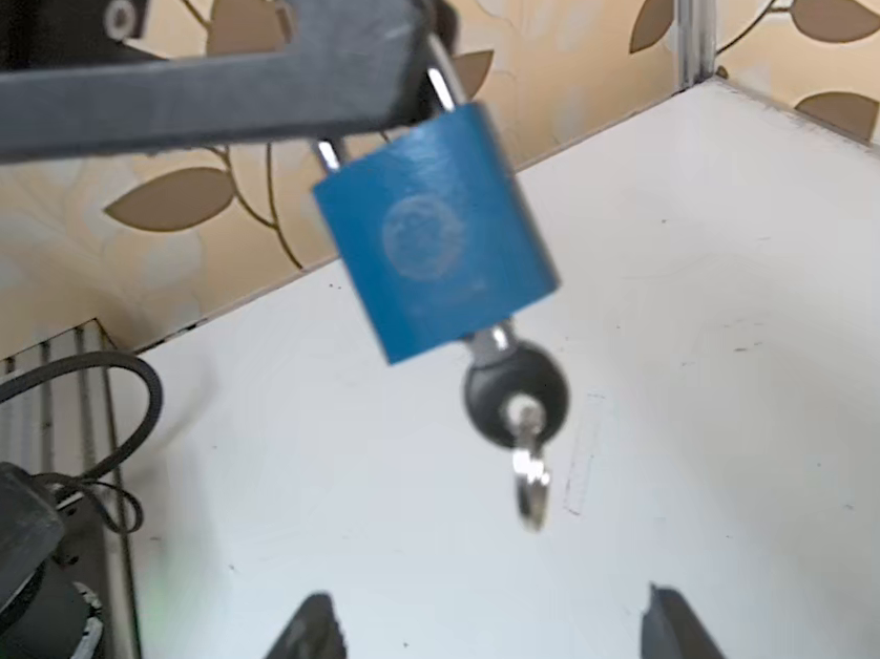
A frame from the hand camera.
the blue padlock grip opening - 2.4 cm
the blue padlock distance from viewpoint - 8.6 cm
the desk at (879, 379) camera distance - 48.3 cm
